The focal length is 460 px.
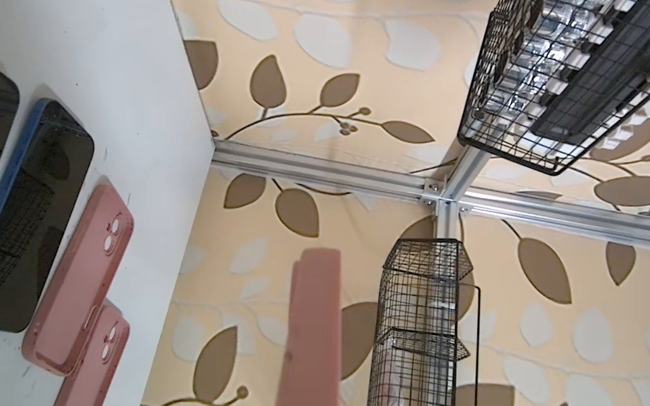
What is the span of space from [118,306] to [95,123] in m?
0.196

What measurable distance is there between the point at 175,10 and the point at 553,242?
0.685m

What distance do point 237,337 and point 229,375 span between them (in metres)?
0.054

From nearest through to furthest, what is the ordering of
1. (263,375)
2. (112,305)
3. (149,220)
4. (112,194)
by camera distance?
(112,194) → (112,305) → (149,220) → (263,375)

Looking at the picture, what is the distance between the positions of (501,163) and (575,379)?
327mm

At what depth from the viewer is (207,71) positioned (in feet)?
2.084

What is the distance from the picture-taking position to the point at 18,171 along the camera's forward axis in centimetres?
28.3

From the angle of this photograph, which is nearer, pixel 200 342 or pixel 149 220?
pixel 149 220

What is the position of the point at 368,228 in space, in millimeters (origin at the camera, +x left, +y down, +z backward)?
(-72, 42, -792)

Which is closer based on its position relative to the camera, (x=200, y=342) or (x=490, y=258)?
(x=200, y=342)

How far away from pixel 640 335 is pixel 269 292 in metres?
0.595

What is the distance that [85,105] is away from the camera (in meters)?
0.361

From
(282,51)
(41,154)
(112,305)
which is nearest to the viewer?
(41,154)

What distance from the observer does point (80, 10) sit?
336 mm

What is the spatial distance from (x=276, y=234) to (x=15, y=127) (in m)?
0.515

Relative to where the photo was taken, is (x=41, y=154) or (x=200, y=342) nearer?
(x=41, y=154)

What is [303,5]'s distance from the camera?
0.519 m

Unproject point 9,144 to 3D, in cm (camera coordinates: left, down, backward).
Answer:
(20.3, -3.5, -28.1)

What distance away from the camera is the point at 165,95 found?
1.692 feet

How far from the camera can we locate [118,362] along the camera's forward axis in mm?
472

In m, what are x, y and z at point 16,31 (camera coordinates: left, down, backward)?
(0.194, -0.100, -0.274)

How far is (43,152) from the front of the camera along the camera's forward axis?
30.3cm

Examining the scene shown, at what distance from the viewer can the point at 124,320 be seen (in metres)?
0.479
